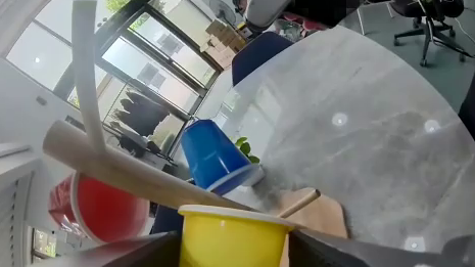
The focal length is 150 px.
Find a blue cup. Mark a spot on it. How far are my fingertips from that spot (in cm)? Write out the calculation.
Where the fingertips would meet: at (248, 227), depth ≈ 11.0 cm
Blue cup: at (219, 169), depth ≈ 13.3 cm
Forward = object depth - fingertip depth = 13.3 - 11.0 = 2.3 cm
Right of the fingertips ≈ -2.4 cm
Down from the fingertips ≈ -4.3 cm
Total distance = sqrt(forward^2 + right^2 + down^2) = sqrt(2.3^2 + (-2.4)^2 + (-4.3)^2) = 5.4 cm
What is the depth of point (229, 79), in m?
3.18
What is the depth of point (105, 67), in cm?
215.0
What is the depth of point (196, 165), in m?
0.14
